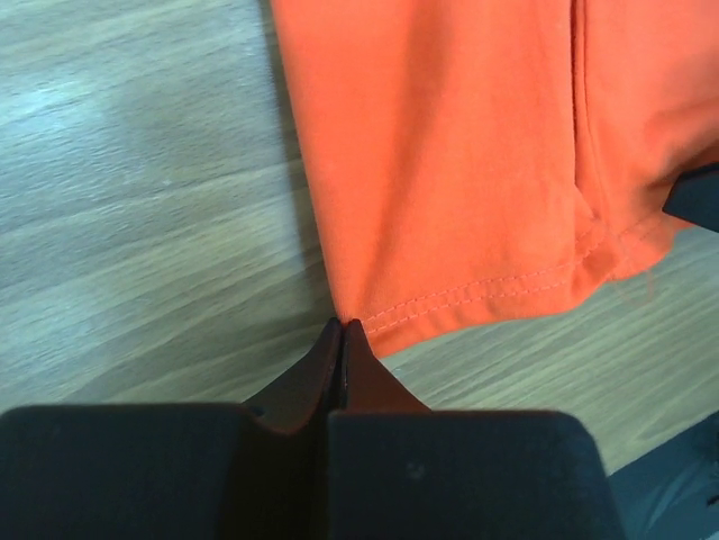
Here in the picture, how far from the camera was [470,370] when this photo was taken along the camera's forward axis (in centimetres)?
19.5

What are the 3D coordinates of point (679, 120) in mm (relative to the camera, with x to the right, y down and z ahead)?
(134, -66, 184)

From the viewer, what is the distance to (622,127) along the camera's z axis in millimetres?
173

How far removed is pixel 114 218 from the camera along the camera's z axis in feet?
0.416

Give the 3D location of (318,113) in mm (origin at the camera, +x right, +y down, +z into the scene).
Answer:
(-13, -48, 130)

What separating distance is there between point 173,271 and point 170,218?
17 mm

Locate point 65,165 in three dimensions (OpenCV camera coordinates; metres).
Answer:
(-0.081, -0.030, 0.118)

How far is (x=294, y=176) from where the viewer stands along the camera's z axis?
0.141m

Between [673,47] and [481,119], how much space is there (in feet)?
0.314

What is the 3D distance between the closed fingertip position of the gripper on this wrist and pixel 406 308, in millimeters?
24

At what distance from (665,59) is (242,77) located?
166 millimetres

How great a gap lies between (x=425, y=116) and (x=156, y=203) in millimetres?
87

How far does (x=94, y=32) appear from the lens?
0.364ft

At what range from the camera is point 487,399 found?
0.205 metres

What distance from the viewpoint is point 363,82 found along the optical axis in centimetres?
13.2

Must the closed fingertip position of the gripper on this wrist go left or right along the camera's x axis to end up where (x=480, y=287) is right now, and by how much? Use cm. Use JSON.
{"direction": "right", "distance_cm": 5.1}

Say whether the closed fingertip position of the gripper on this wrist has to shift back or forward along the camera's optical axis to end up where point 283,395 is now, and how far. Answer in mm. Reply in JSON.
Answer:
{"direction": "back", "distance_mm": 66}

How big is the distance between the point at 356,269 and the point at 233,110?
0.062 m

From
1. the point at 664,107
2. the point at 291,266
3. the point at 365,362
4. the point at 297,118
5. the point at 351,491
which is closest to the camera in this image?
the point at 351,491

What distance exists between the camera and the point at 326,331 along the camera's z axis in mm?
131

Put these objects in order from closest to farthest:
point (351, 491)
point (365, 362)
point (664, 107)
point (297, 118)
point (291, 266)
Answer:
point (351, 491) → point (365, 362) → point (297, 118) → point (291, 266) → point (664, 107)

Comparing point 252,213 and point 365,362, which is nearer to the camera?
point 365,362

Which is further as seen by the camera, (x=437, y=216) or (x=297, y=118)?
(x=437, y=216)

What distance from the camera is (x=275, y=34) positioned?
0.412 feet

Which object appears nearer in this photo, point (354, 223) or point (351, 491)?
point (351, 491)

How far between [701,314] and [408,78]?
0.222m

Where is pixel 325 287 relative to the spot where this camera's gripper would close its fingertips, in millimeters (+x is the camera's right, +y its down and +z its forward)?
(-8, -12, 8)
